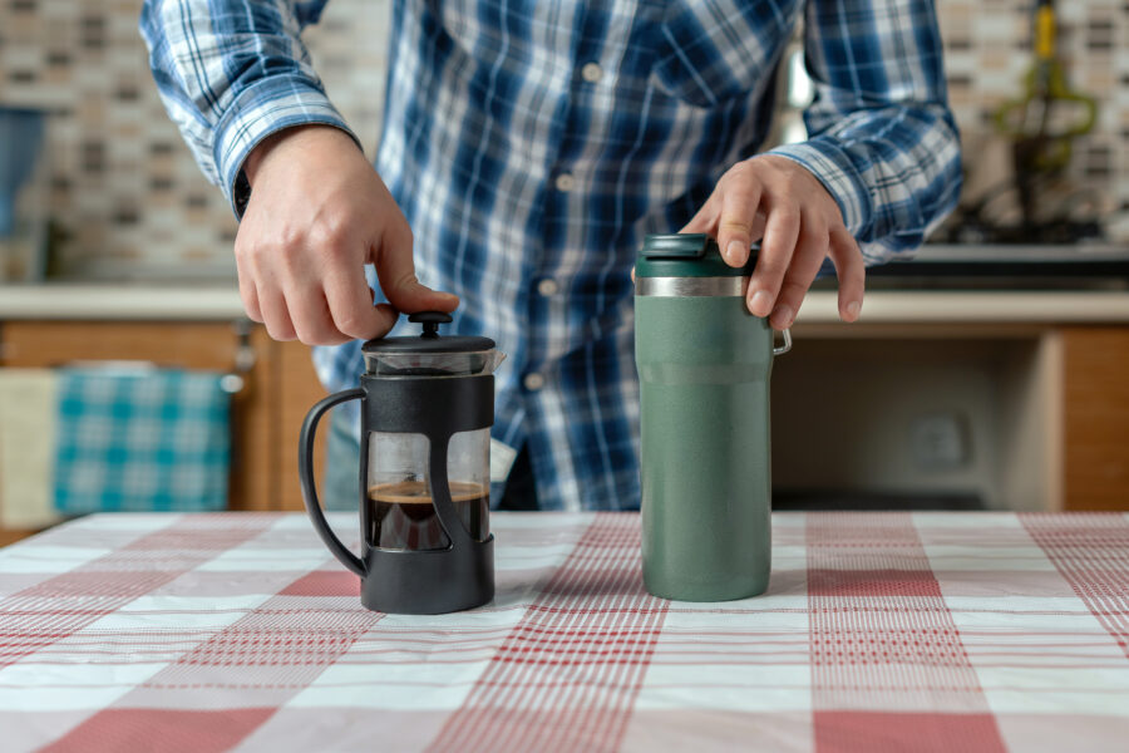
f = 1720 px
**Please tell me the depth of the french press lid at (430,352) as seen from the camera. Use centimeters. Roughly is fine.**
I'd say 100 cm.

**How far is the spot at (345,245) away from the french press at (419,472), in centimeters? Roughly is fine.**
14 cm

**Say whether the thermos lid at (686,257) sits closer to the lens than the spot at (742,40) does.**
Yes

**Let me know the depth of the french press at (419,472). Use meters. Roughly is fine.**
Looks like 1.03 m.

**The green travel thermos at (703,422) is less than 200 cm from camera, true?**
Yes

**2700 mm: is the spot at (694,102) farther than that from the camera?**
No

